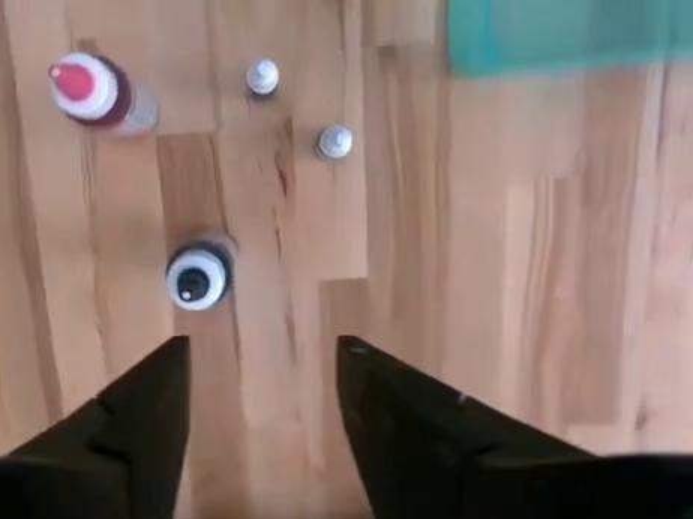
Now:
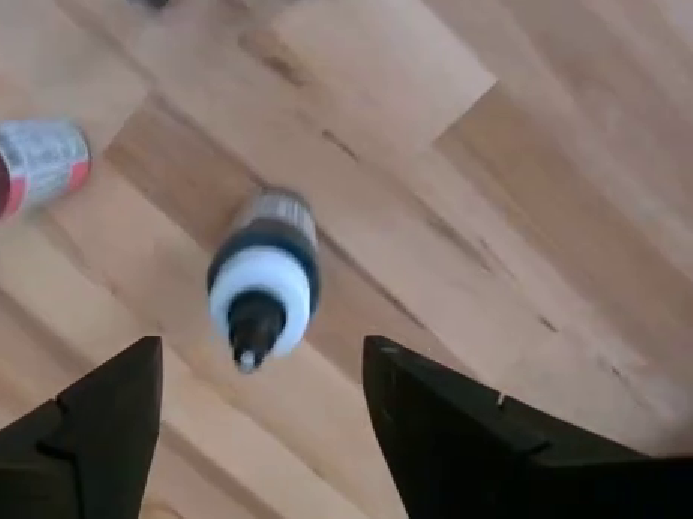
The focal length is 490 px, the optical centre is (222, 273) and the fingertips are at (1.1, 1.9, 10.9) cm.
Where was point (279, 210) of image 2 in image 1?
[228, 249]
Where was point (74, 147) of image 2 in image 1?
[150, 121]
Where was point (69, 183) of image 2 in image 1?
[132, 136]
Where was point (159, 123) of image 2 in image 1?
[201, 150]
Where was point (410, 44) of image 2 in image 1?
[346, 224]
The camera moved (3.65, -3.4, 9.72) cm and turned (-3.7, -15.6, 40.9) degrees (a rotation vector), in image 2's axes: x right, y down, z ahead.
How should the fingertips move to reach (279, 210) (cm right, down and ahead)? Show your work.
Same point in image 1: (228, 249)
Lens distortion: small
Without the rotation = (228, 249) rotated by (3.7, 15.6, -40.9) degrees = (325, 173)
Disparity in x = 325 - 279 = 46 px
Pixels from centre = 325 - 222 = 103 px
Depth = (focal length * move right - pixels from centre * move ahead) / disparity = (490 * 3.65 - 103 * 9.72) / 46 = (1788.5 - 1001.16) / 46 = 787.34 / 46 = 17.1 cm
Right of the camera = (x - centre x) * depth / focal length = (279 - 222) * 17.1 / 490 = 2.0 cm
Down from the camera = (y - centre y) * depth / focal length = (210 - 273) * 17.1 / 490 = -2.2 cm
From the fingertips = (right, down, depth) - fingertips = (2.0, -2.2, 17.1) - (1.1, 1.9, 10.9) = (0.9, -4.1, 6.2) cm
Would closing now pinch that exact spot? no
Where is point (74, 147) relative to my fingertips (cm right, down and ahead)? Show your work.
Same point in image 1: (150, 121)
Lens distortion: small
Without the rotation = (150, 121) rotated by (3.7, 15.6, -40.9) degrees = (181, 132)
Disparity in x = 181 - 74 = 107 px
Pixels from centre = 181 - 222 = -41 px
Depth = (focal length * move right - pixels from centre * move ahead) / disparity = (490 * 3.65 - (-41) * 9.72) / 107 = (1788.5 - (-398.52)) / 107 = 2187.02 / 107 = 20.4 cm
Right of the camera = (x - centre x) * depth / focal length = (74 - 222) * 20.4 / 490 = -6.2 cm
Down from the camera = (y - centre y) * depth / focal length = (147 - 273) * 20.4 / 490 = -5.2 cm
From the fingertips = (right, down, depth) - fingertips = (-6.2, -5.2, 20.4) - (1.1, 1.9, 10.9) = (-7.3, -7.1, 9.5) cm
Would closing now pinch that exact spot? no
